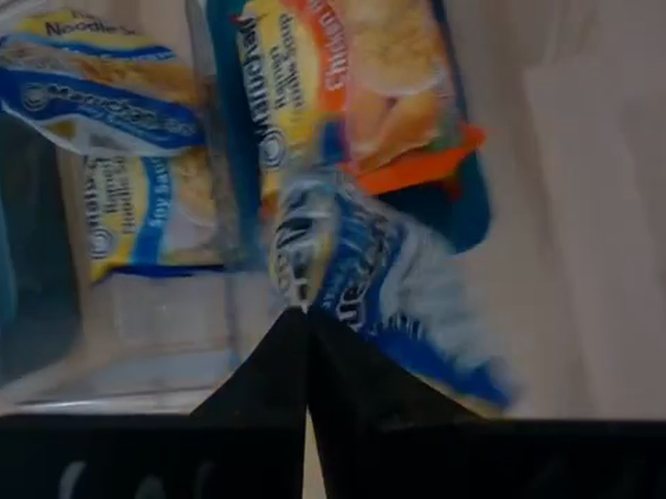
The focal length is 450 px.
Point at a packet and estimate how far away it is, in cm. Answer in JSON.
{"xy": [151, 226], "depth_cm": 30.4}
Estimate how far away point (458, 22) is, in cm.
28.7
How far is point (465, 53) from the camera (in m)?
0.285
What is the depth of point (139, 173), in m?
0.303
